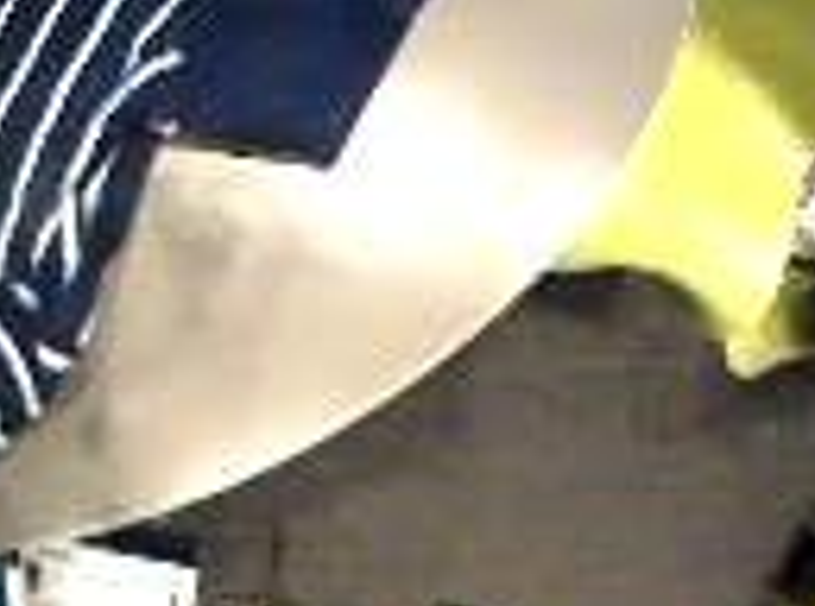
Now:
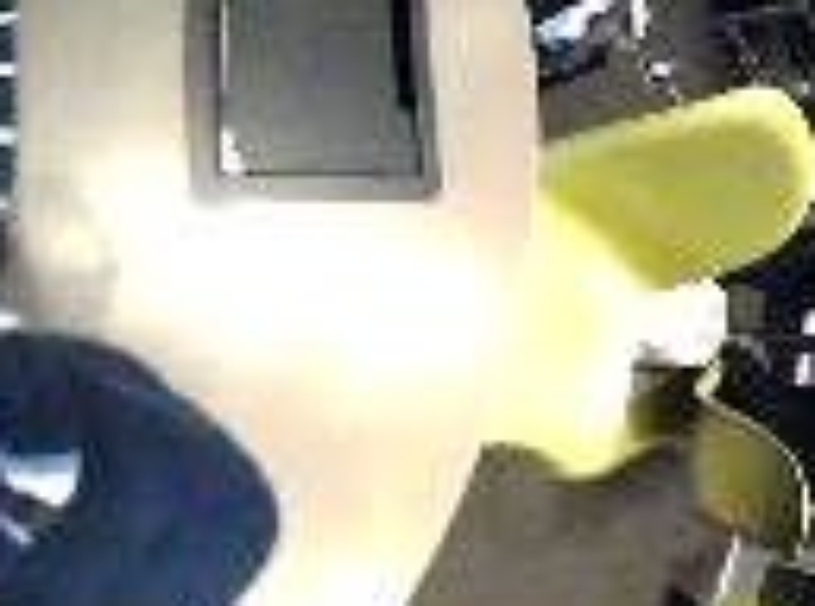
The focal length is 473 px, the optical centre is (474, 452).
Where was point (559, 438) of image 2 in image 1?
[712, 275]
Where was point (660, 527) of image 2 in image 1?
[802, 457]
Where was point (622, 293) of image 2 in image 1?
[784, 146]
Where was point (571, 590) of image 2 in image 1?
[704, 498]
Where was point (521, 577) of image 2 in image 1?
[655, 470]
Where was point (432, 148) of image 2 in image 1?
out of view
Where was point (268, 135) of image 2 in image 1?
out of view
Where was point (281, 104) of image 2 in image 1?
out of view
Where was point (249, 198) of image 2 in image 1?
out of view
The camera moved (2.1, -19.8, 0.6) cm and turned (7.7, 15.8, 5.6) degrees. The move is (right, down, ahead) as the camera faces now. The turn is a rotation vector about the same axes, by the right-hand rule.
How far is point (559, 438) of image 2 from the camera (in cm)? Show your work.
Match in image 1: (712, 275)
Lens distortion: too large to triangulate
Estimated depth ≈ 87.9 cm
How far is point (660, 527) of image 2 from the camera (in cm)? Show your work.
Match in image 1: (802, 457)
Lens distortion: too large to triangulate
Estimated depth ≈ 225.2 cm
